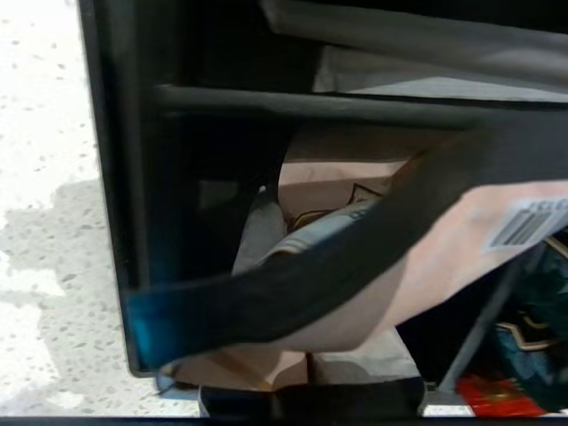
Input: Along the viewing direction, how far away is pixel column 55, row 338 (mm)? Return JSON.
Output: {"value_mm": 181}
Input: Let me check the distance from pixel column 55, row 338 to pixel column 89, row 351. In mm, please. Return JSON.
Output: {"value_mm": 18}
Input: need distance pixel column 108, row 387 to pixel column 111, row 312
In mm, please. Return JSON.
Output: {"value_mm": 44}
Input: camera to pixel column 108, row 387 distance pls
In mm, please. Return JSON.
Output: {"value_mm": 193}
Input: What's the camera's distance to pixel column 79, row 240 (mm)? Return JSON.
Output: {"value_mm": 170}
Input: What depth would a depth sensor at the camera report for pixel column 5, row 386 (mm)? Return JSON.
Output: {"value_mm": 185}
Input: Depth of pixel column 89, row 351 from the viewer (mm)? Return JSON.
Output: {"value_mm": 186}
